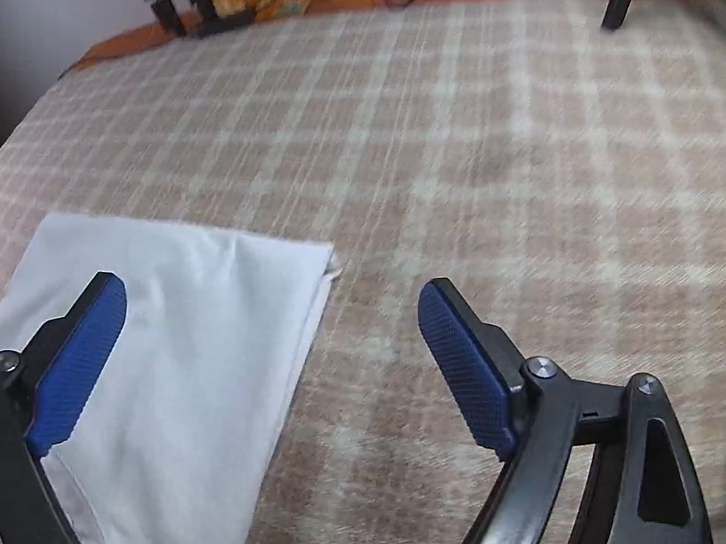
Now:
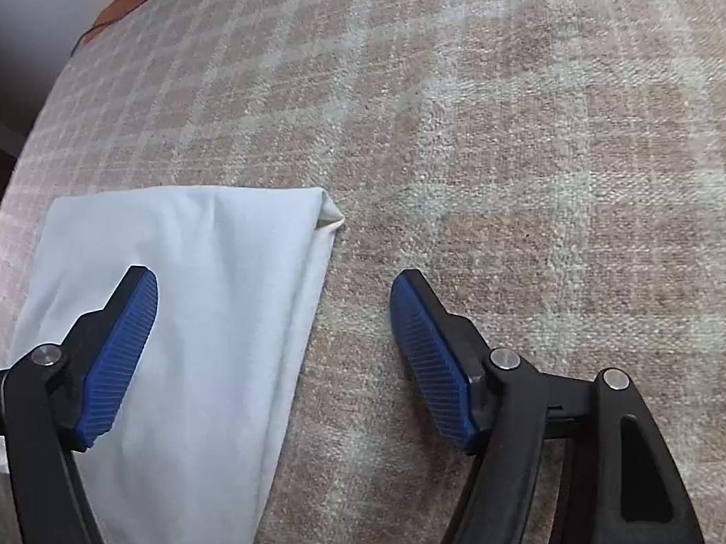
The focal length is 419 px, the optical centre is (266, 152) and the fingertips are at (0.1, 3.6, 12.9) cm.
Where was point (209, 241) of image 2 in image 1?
[230, 273]
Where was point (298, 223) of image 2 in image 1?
[312, 269]
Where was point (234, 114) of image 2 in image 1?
[245, 176]
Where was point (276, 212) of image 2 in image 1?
[293, 258]
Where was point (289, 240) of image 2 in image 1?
[305, 281]
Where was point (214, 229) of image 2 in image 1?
[235, 264]
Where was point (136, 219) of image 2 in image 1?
[152, 246]
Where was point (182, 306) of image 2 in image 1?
[201, 321]
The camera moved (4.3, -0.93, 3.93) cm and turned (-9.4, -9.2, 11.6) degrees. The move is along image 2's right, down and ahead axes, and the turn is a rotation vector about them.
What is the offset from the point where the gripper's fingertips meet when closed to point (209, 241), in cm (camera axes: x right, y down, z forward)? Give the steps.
Same point in image 1: (230, 273)
Lens distortion: small
Corrected for the turn = (230, 273) rotated by (9.4, 9.2, -11.6) degrees = (315, 200)
Parallax in x = 315 - 209 = 106 px
Pixels from centre = 315 - 266 = 49 px
Depth = (focal length * move right - pixels from centre * move ahead) / parallax = (419 * 4.3 - 49 * 3.93) / 106 = (1801.7 - 192.57) / 106 = 1609.13 / 106 = 15.2 cm
Right of the camera = (x - centre x) * depth / focal length = (209 - 266) * 15.2 / 419 = -2.1 cm
Down from the camera = (y - centre y) * depth / focal length = (241 - 152) * 15.2 / 419 = 3.2 cm
From the fingertips = (right, down, depth) - fingertips = (-2.1, 3.2, 15.2) - (0.1, 3.6, 12.9) = (-2.2, -0.4, 2.3) cm
Would the fingertips close on that exact spot? no
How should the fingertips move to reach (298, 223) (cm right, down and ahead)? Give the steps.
Same point in image 1: (312, 269)
Lens distortion: small
Corrected for the turn = (312, 269) rotated by (9.4, 9.2, -11.6) degrees = (395, 182)
Parallax in x = 395 - 298 = 97 px
Pixels from centre = 395 - 266 = 129 px
Depth = (focal length * move right - pixels from centre * move ahead) / parallax = (419 * 4.3 - 129 * 3.93) / 97 = (1801.7 - 506.97) / 97 = 1294.73 / 97 = 13.3 cm
Right of the camera = (x - centre x) * depth / focal length = (298 - 266) * 13.3 / 419 = 1.0 cm
Down from the camera = (y - centre y) * depth / focal length = (223 - 152) * 13.3 / 419 = 2.3 cm
From the fingertips = (right, down, depth) - fingertips = (1.0, 2.3, 13.3) - (0.1, 3.6, 12.9) = (0.9, -1.3, 0.4) cm
Would the fingertips close on that exact spot? maybe
